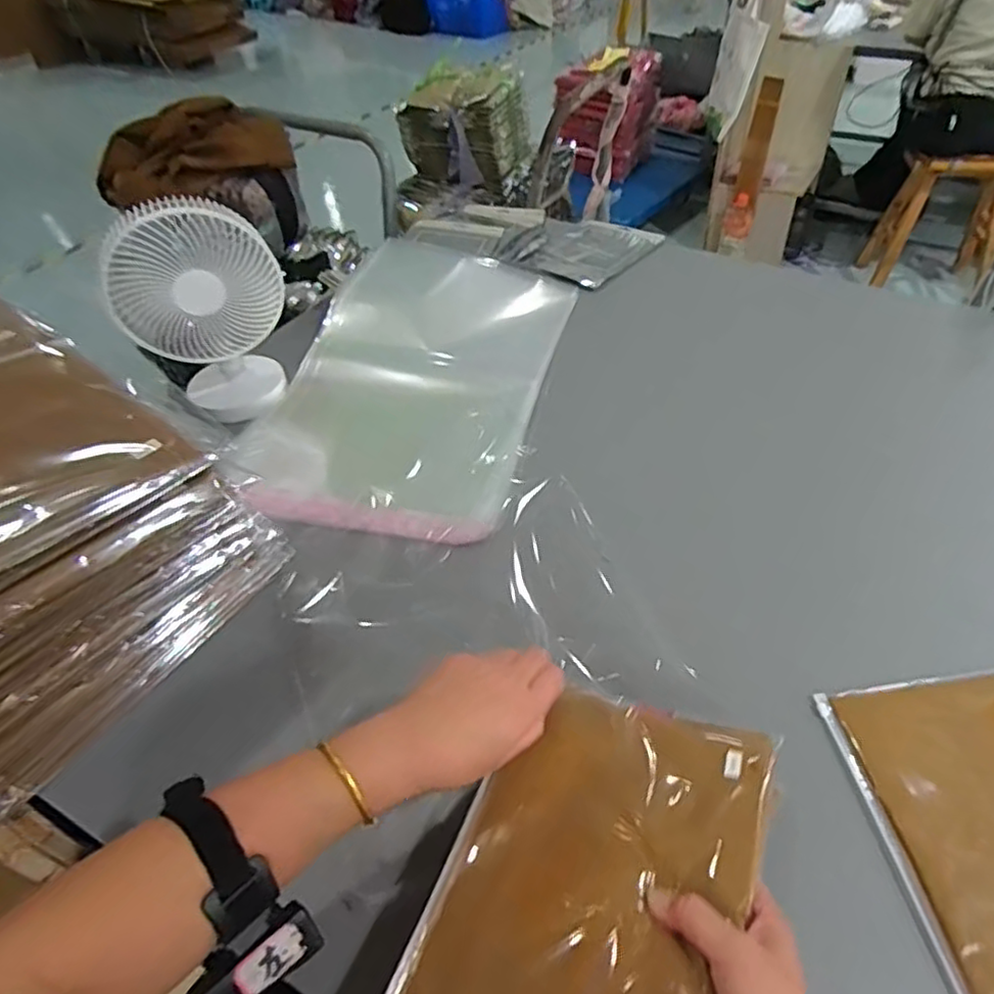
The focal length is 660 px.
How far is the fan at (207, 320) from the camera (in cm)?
80.9
